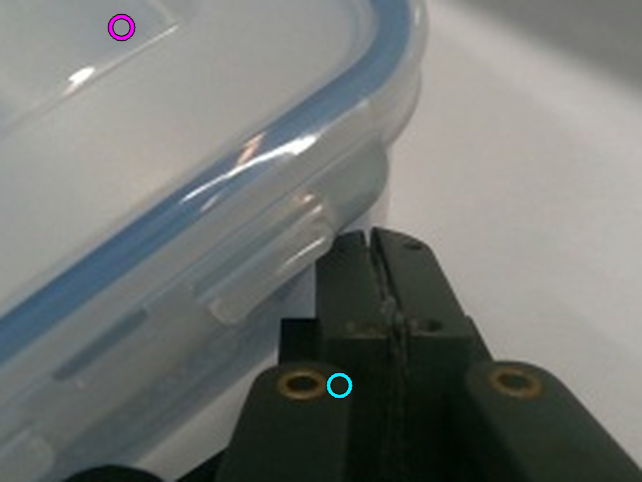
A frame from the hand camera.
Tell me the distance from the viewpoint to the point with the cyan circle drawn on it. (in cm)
7 cm.
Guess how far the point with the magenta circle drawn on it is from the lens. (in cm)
18 cm.
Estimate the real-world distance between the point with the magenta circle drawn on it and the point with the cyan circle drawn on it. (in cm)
15 cm.
